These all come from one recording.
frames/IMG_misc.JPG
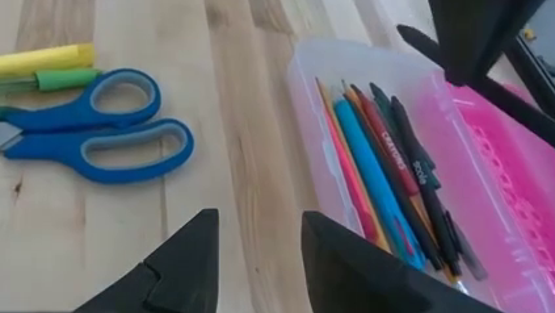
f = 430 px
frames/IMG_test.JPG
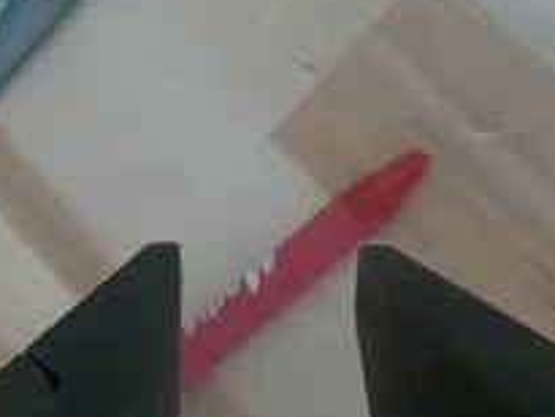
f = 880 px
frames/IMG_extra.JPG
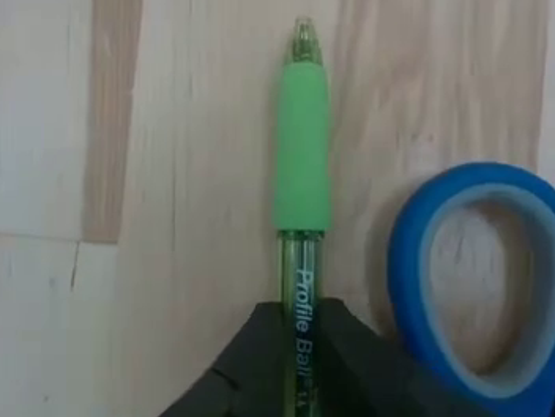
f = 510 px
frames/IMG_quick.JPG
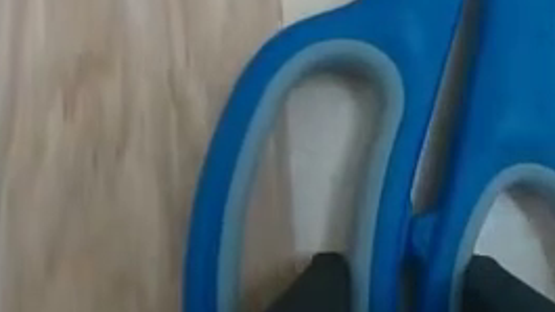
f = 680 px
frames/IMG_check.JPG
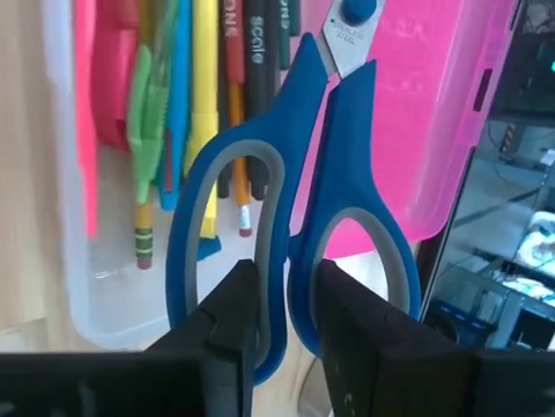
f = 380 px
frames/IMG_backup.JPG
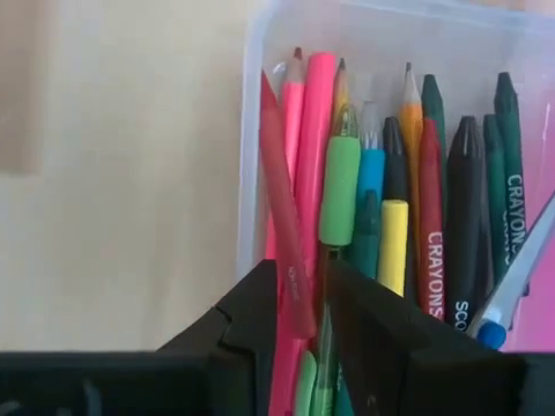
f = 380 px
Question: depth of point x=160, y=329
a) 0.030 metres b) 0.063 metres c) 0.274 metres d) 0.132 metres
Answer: d

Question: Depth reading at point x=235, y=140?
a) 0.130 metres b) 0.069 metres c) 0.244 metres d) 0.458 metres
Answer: a

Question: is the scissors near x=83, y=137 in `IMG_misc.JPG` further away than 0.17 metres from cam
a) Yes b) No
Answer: a

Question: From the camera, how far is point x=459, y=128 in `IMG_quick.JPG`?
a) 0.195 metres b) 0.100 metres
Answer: b

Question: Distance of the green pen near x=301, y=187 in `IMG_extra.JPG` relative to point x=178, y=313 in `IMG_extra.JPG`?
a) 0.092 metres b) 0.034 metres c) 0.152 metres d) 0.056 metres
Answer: b

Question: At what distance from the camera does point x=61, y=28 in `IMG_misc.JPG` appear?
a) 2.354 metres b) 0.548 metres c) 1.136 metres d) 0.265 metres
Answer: d

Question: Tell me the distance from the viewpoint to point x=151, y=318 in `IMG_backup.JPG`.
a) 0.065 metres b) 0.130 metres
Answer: b

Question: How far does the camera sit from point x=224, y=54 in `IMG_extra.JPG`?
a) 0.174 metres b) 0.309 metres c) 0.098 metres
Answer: c

